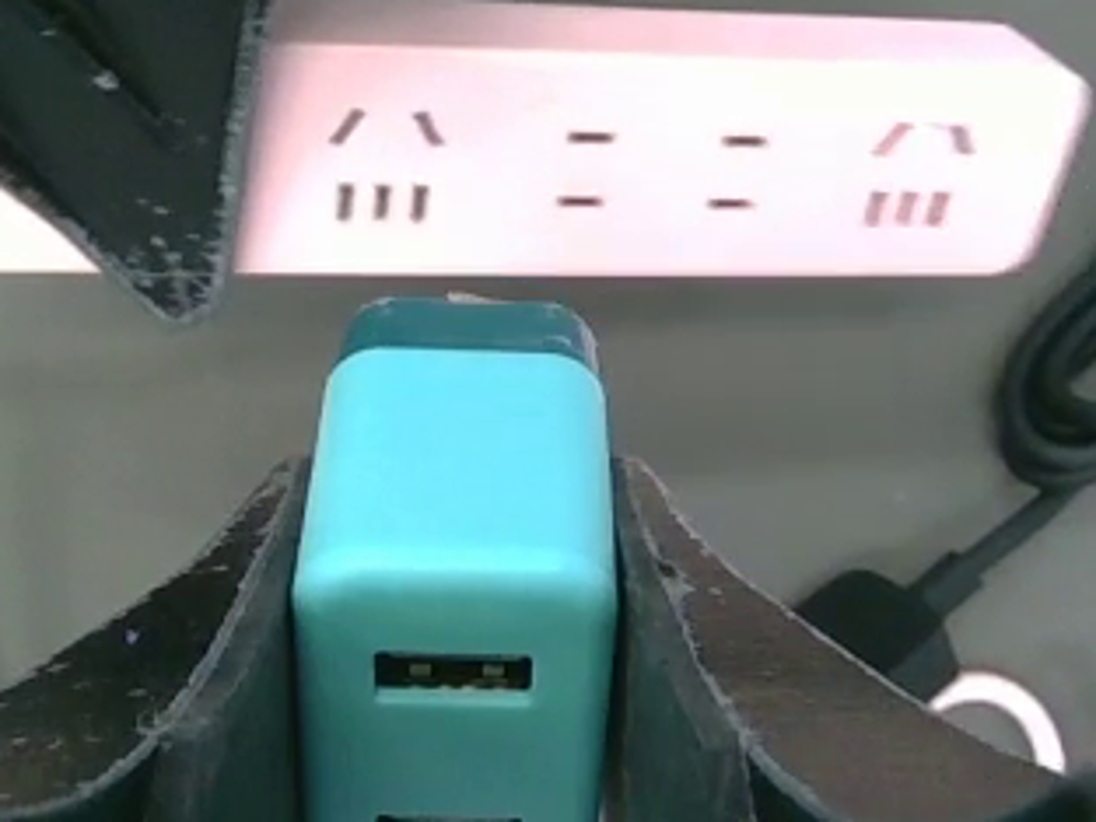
Would a sticker reading 'bigger of the pair' be misplaced if it went on the pink power strip at (435, 134) rather than the teal charger at (456, 543)?
Answer: no
Which would take less wrapping paper to cover completely, the teal charger at (456, 543) or the pink power strip at (435, 134)?
Answer: the teal charger
Using a camera frame where z increases straight out from the lens, is the z value of the teal charger at (456, 543) larger than that of the pink power strip at (435, 134)?
Answer: no
